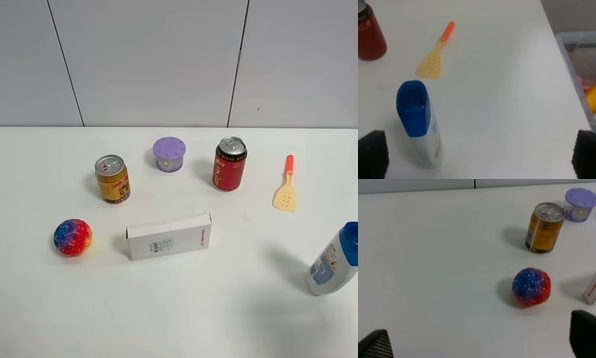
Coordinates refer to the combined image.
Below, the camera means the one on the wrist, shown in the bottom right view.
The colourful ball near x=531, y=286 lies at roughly 29.8cm from the camera.
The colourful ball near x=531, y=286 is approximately 6.2cm in width.
